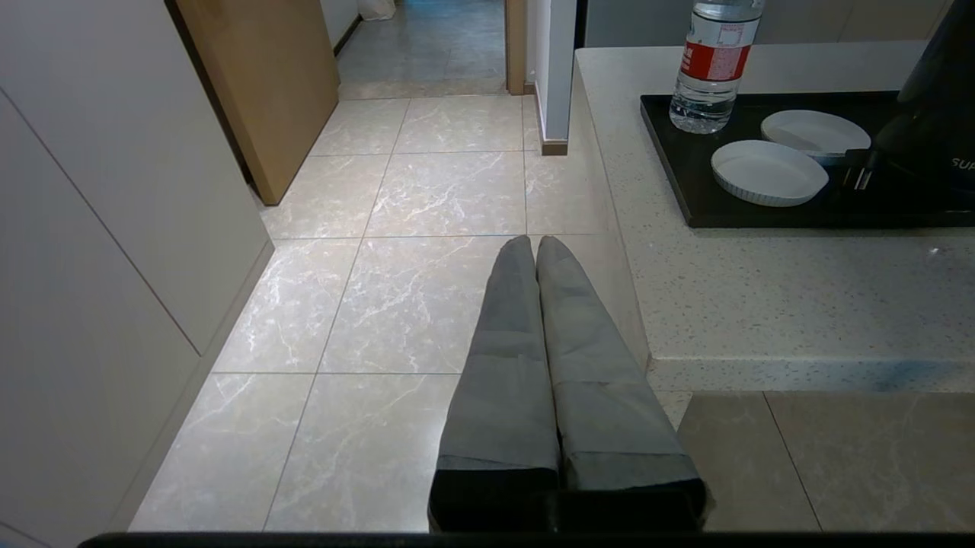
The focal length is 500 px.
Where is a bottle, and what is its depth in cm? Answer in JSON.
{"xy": [722, 31], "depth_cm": 48.4}
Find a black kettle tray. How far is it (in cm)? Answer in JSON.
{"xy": [902, 204], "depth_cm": 45.5}
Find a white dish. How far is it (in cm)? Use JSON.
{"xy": [766, 172], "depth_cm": 48.9}
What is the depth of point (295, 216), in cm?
201.3
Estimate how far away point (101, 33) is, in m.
1.054
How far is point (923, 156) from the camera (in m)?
0.456
